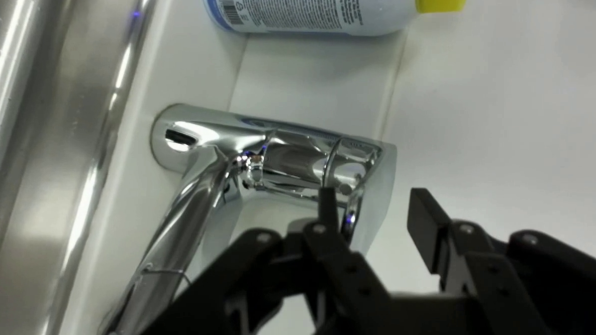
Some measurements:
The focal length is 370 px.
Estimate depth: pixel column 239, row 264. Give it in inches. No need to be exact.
Approx. 4in
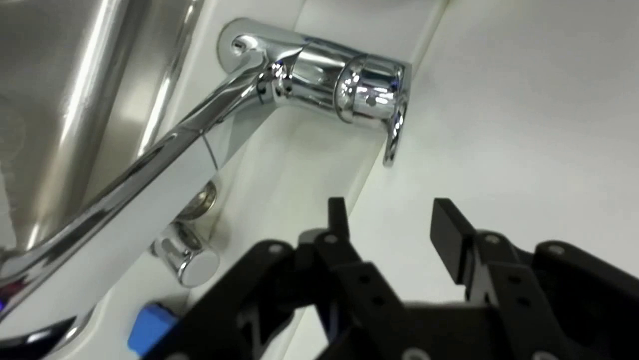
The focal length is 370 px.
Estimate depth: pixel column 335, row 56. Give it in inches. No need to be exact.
Approx. 11in
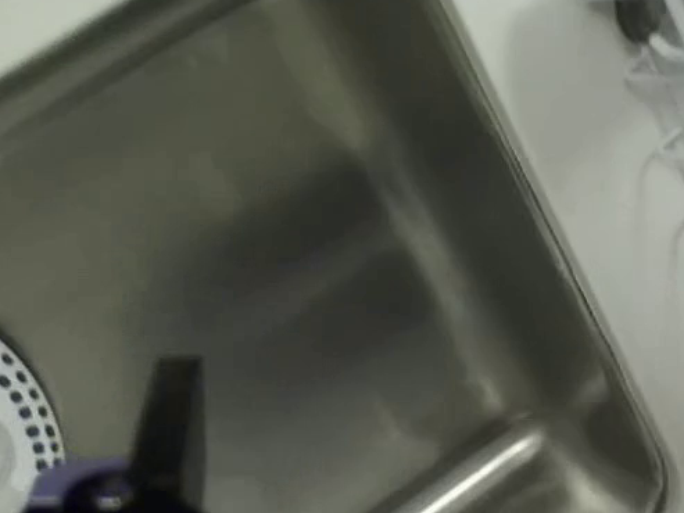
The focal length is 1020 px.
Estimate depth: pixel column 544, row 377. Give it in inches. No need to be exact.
Approx. 24in
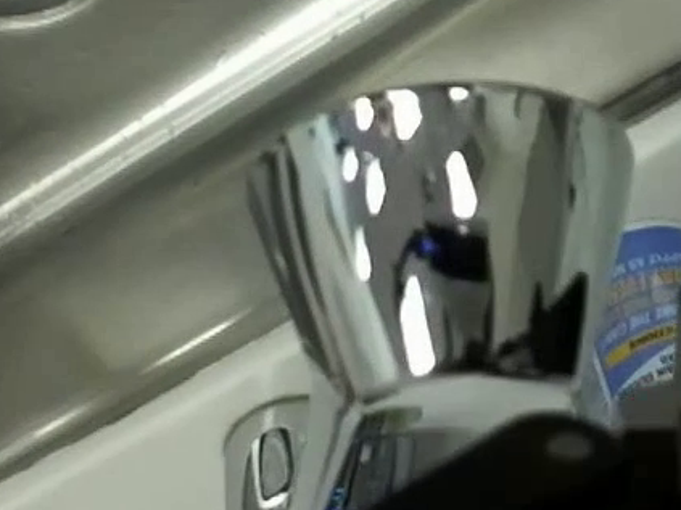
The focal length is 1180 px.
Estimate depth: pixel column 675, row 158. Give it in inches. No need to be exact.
Approx. 15in
